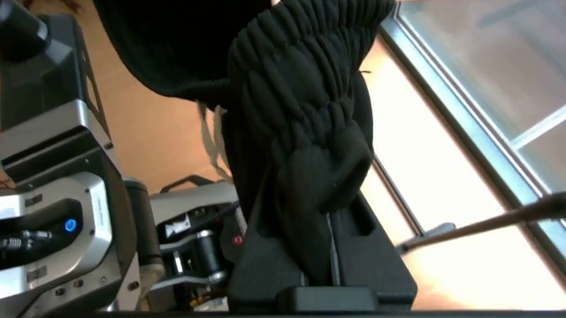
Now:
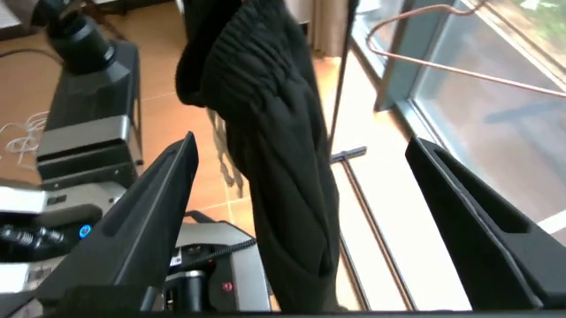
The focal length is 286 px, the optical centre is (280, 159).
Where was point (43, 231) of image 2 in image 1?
[28, 234]
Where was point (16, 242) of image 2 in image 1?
[5, 248]
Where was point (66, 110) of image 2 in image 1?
[16, 106]
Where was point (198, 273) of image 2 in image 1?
[208, 232]
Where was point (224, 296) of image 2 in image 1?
[235, 249]
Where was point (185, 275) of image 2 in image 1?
[196, 236]
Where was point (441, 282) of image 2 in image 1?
[443, 199]
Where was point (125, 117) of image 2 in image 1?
[79, 101]
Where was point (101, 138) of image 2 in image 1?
[61, 128]
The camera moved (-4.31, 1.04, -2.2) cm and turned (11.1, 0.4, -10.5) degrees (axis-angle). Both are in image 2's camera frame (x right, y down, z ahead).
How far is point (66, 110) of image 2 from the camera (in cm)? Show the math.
In image 1: (16, 106)
Lens distortion: small
Without the rotation = (16, 106) rotated by (-11.1, -0.4, 10.5) degrees = (30, 116)
Parallax in x = 30 - 66 = -36 px
Pixels from centre = 30 - 280 = -250 px
Depth = (focal length * move right - pixels from centre * move ahead) / parallax = (286 * (-4.31) - (-250) * (-2.2)) / (-36) = (-1232.66 - 550) / (-36) = -1782.66 / (-36) = 49.5 cm
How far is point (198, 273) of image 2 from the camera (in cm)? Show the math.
In image 1: (208, 232)
Lens distortion: small
Without the rotation = (208, 232) rotated by (-11.1, -0.4, 10.5) degrees = (183, 279)
Parallax in x = 183 - 198 = -15 px
Pixels from centre = 183 - 280 = -97 px
Depth = (focal length * move right - pixels from centre * move ahead) / parallax = (286 * (-4.31) - (-97) * (-2.2)) / (-15) = (-1232.66 - 213.4) / (-15) = -1446.06 / (-15) = 96.4 cm
